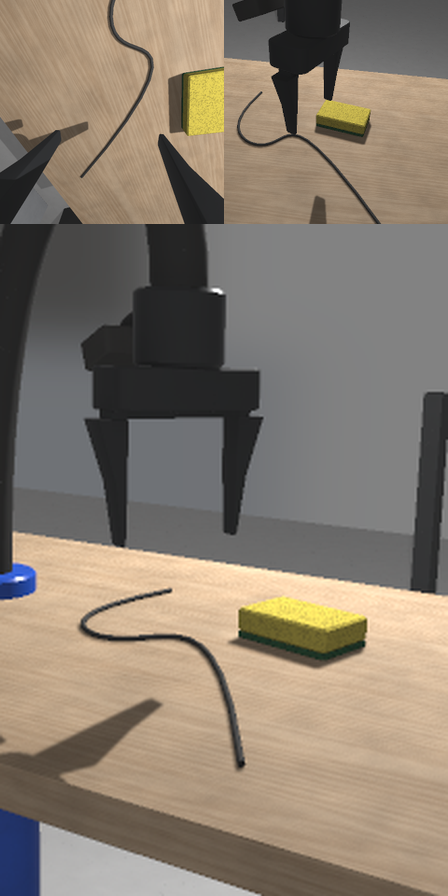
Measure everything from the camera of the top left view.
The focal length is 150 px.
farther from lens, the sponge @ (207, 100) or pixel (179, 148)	pixel (179, 148)
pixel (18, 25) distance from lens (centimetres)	21.0
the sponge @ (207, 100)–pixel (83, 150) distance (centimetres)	22.6
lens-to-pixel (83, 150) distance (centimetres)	28.9
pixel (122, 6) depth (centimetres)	19.2
